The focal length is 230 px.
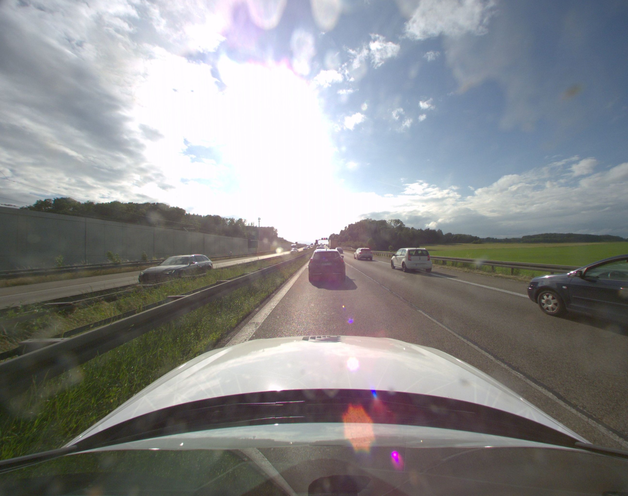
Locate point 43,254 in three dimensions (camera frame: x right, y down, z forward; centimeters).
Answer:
(-2473, 69, 2118)

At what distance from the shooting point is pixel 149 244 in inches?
1339

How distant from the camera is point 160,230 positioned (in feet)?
120

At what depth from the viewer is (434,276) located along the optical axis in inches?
468

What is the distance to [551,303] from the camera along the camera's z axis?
16.8 ft

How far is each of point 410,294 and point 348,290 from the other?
2100 millimetres

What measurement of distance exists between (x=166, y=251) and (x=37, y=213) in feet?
57.4

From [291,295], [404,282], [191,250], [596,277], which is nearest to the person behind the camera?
[596,277]

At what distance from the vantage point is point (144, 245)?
33182mm

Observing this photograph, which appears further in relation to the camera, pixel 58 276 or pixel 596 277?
pixel 58 276

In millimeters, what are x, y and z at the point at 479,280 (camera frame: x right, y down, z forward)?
(7029, 1477, 10266)

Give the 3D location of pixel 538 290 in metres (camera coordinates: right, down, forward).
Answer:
(5.14, 1.00, 5.48)

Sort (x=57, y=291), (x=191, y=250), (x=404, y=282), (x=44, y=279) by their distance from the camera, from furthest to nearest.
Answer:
(x=191, y=250) → (x=44, y=279) → (x=57, y=291) → (x=404, y=282)

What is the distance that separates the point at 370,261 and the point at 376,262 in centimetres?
217

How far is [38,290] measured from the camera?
37.5 ft

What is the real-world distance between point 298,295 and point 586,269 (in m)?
6.62

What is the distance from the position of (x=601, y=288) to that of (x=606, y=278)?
25 centimetres

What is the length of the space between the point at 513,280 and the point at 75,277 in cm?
2797

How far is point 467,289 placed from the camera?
830 cm

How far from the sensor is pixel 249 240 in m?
66.2

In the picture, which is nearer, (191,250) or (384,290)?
(384,290)

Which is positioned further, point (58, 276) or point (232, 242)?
point (232, 242)

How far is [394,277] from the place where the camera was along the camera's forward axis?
38.3 ft
